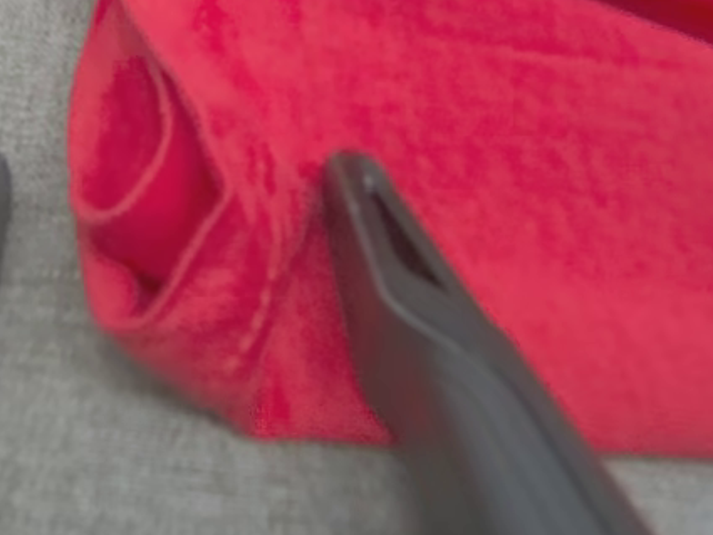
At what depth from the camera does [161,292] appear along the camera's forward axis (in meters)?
0.087

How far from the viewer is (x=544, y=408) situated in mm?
77

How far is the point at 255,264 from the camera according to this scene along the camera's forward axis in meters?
0.088

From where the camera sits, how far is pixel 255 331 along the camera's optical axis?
0.281 ft

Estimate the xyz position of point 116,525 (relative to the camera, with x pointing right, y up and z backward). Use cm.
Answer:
(-2.3, -2.4, -8.0)

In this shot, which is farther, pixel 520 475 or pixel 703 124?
pixel 703 124

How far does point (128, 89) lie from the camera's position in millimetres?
98

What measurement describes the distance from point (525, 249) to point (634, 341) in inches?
0.61

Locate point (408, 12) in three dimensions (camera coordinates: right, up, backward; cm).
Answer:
(0.8, 3.6, -11.7)

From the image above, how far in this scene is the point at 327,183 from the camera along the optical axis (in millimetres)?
100

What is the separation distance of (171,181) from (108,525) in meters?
0.035

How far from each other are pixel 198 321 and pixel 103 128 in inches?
1.16

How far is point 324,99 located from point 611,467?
54mm

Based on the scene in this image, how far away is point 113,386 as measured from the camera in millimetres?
86

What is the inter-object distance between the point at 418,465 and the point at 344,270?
2.3 centimetres

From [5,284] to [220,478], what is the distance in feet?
0.101

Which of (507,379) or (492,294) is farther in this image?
(492,294)

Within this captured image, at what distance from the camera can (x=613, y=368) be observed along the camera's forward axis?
0.103m

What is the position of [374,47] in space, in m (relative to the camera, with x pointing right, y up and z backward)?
(0.003, 0.030, -0.114)

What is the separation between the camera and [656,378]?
4.08 inches
